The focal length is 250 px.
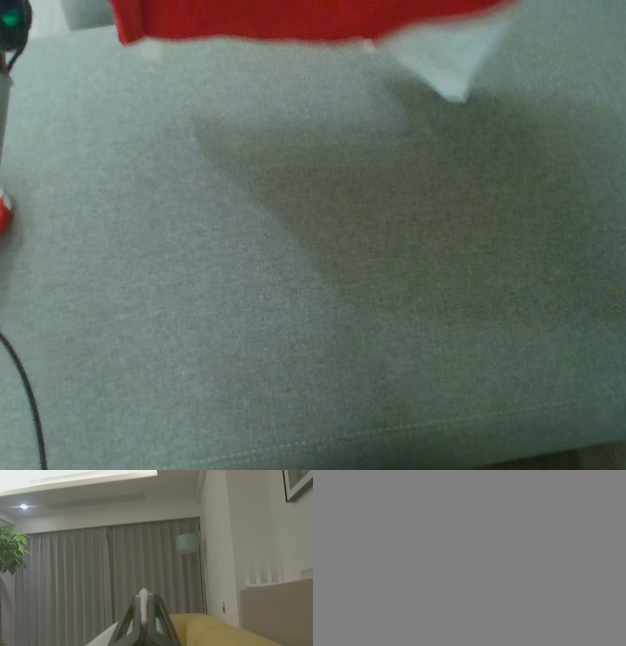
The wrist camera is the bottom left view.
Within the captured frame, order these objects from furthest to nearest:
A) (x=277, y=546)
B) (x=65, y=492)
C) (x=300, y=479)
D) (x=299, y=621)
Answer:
(x=65, y=492), (x=277, y=546), (x=300, y=479), (x=299, y=621)

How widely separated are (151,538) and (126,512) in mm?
572

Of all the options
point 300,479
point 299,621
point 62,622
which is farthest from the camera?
point 62,622

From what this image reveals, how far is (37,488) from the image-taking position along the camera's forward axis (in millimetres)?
3216

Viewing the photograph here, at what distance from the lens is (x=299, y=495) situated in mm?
1386

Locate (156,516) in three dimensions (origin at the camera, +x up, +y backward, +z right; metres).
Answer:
(0.630, -3.933, -0.017)

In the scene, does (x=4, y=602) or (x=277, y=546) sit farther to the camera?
(x=4, y=602)

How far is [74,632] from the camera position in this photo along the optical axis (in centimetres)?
374.9

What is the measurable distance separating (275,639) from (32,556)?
3962 mm

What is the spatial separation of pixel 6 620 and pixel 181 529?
3036 millimetres

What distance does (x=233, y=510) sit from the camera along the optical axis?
1853 millimetres

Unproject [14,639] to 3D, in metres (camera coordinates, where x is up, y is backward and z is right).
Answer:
(-1.312, -3.791, -2.311)

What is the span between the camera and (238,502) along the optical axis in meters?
1.860

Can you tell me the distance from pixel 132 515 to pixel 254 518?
2.425 m

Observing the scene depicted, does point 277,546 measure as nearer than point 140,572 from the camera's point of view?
Yes

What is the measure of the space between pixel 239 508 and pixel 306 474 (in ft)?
1.989

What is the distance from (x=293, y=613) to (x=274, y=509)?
41.50 inches

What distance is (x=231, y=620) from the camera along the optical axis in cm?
192.9

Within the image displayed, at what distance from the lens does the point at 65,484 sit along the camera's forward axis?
3.213 metres

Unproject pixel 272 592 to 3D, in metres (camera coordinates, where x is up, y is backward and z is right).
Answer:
(-0.151, -1.104, 0.507)

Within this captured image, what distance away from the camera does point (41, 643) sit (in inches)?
147.96

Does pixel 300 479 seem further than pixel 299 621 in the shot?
Yes

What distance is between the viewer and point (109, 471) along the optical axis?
10.221 ft
